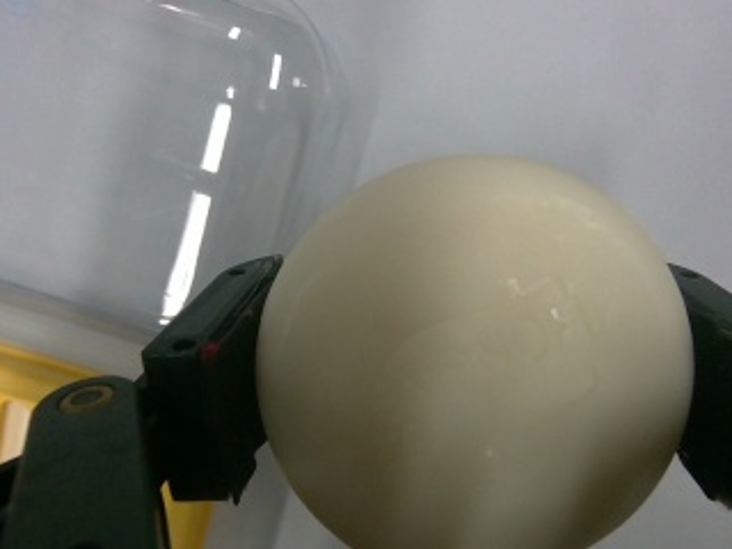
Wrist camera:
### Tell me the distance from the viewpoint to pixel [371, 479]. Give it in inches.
Approximately 2.7 in.

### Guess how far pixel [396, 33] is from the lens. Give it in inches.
5.1 in from the camera.

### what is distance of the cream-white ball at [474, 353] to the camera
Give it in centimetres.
Somewhere near 6.5 cm.

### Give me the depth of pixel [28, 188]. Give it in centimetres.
Close to 15.0 cm.

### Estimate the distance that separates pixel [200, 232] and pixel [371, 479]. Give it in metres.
I'd say 0.098 m.

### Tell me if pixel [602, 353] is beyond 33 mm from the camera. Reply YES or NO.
YES.

